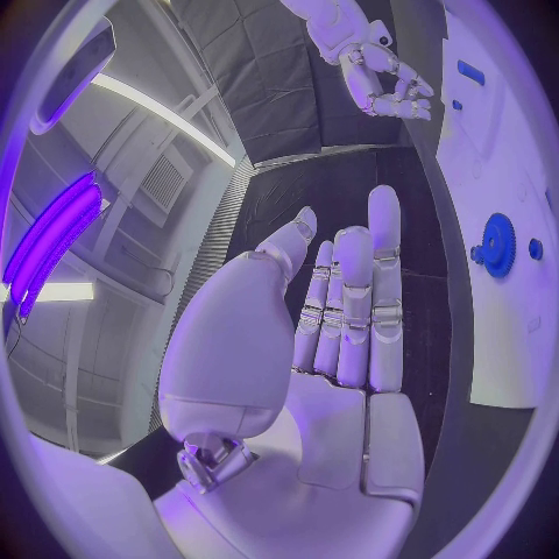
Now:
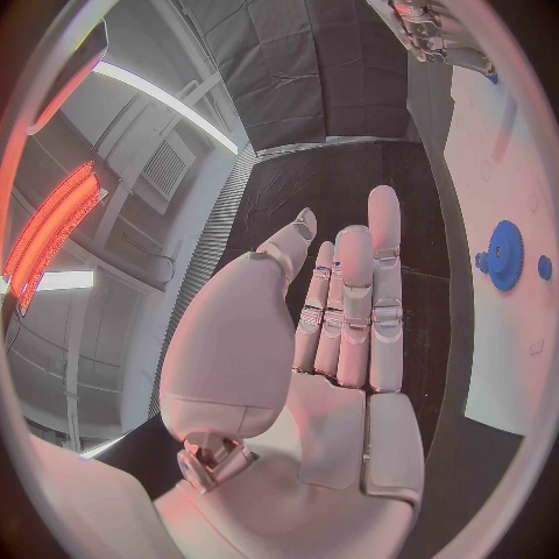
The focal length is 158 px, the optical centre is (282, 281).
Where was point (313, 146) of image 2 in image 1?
[309, 156]
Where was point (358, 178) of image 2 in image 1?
[353, 186]
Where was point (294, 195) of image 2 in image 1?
[291, 205]
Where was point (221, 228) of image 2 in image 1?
[220, 240]
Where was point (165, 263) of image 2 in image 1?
[165, 276]
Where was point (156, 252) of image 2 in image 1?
[155, 265]
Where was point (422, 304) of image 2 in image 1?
[421, 304]
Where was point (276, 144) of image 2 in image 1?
[273, 156]
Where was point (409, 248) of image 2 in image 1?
[407, 251]
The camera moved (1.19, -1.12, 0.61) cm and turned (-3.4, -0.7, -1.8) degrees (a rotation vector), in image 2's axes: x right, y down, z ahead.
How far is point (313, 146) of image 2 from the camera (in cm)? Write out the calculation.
Same point in image 1: (309, 156)
Lens distortion: too large to triangulate
Depth ≈ 101.7 cm
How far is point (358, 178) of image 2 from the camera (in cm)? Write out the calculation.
Same point in image 1: (353, 186)
Lens distortion: too large to triangulate
Depth ≈ 79.3 cm
